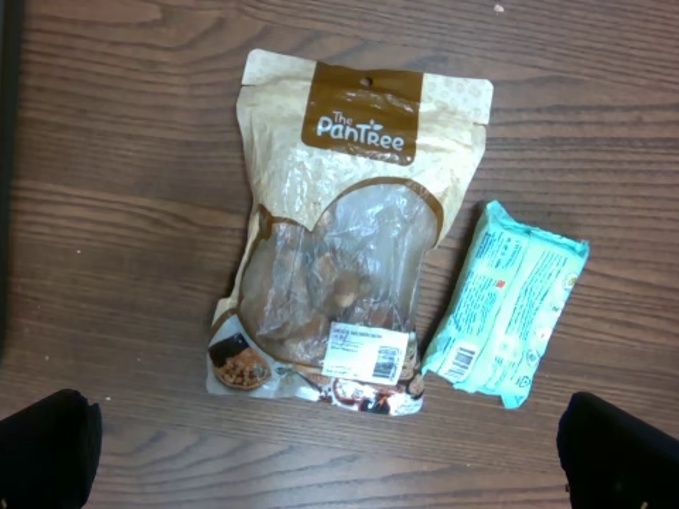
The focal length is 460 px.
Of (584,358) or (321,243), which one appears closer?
(321,243)

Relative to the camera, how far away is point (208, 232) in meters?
0.31

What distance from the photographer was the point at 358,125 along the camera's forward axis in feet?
0.92

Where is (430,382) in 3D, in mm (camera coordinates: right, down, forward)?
(65, 93, 335)

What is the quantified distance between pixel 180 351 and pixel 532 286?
0.793ft

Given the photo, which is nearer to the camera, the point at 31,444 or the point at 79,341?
the point at 31,444

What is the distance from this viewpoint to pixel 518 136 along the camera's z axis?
320 millimetres

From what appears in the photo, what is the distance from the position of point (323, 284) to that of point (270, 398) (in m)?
0.10

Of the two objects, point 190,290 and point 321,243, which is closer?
point 321,243

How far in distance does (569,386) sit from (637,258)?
10.5 cm

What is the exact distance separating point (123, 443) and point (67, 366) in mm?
68

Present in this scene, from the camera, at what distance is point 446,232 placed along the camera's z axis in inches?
11.87

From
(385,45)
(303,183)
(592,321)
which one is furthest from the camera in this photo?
(592,321)

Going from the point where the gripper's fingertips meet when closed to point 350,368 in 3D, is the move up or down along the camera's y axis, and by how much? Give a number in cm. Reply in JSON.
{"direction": "down", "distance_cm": 3.8}

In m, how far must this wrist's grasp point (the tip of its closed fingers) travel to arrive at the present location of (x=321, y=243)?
0.19

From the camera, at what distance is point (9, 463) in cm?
6.8

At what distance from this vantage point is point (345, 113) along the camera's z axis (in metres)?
0.28

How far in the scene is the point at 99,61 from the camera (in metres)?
0.29

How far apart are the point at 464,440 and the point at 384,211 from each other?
0.19 meters

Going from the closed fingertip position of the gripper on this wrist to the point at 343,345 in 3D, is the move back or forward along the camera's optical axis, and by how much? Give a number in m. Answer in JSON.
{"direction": "forward", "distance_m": 0.193}

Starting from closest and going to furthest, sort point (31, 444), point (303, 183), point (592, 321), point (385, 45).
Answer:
point (31, 444)
point (303, 183)
point (385, 45)
point (592, 321)

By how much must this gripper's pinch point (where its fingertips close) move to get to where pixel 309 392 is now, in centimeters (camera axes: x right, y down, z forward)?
(-1.5, 5.7, 20.6)

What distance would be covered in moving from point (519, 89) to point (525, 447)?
258 millimetres

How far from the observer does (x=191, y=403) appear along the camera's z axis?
1.056ft

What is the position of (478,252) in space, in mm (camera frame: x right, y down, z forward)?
(89, -1, 300)

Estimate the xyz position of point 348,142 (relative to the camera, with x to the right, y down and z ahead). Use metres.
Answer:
(0.005, -0.068, 0.278)

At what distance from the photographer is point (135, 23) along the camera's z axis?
0.29 m
